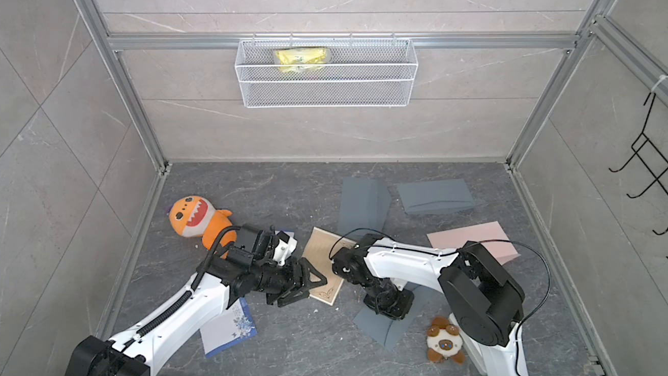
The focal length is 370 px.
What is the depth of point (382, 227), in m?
1.051
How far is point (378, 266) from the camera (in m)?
0.675
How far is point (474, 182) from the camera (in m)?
1.182
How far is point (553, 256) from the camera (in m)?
1.065
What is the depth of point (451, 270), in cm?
53.9
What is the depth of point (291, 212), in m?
1.100
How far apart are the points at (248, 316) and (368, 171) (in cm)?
58.9
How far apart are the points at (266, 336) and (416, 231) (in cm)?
50.0
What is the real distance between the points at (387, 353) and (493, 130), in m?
0.777
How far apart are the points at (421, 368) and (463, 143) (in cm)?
72.5
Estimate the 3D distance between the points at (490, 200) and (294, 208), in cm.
60.2
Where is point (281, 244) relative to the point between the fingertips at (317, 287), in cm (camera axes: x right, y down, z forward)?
-7.8, -9.5, -1.1
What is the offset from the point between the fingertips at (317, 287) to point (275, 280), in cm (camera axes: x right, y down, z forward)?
-8.1, -3.6, -8.9
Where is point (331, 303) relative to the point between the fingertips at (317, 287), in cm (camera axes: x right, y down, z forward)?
3.2, 6.8, 11.5
